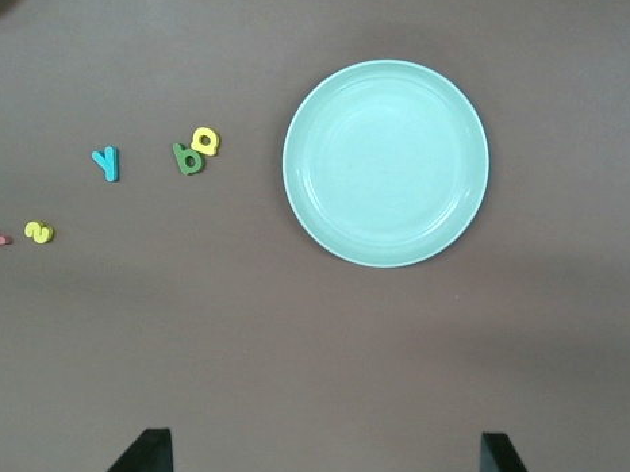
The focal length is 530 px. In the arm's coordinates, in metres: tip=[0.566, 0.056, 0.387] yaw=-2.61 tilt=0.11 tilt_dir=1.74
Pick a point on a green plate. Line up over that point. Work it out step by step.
Green plate: at (384, 144)
Where the gripper would land: (365, 232)
Gap right in the picture ~ 0.019 m
Gap up in the picture ~ 0.088 m
Picture right, in the arm's axes = (cos(yaw), sin(yaw)) = (cos(-2.61), sin(-2.61)) = (-0.862, -0.507)
Picture up, in the arm's axes = (-sin(yaw), cos(yaw)) = (0.507, -0.862)
Move = gap right * picture right + gap up * picture up = 0.019 * (-0.862, -0.507) + 0.088 * (0.507, -0.862) = (0.028, -0.085) m
Goal = tip + move = (0.566, 0.056) + (0.028, -0.085) = (0.594, -0.029) m
Length of the move = sqrt(0.028**2 + (-0.085)**2) = 0.089 m
Lined up before the move (within 0.02 m)? 0.089 >= 0.02, so no
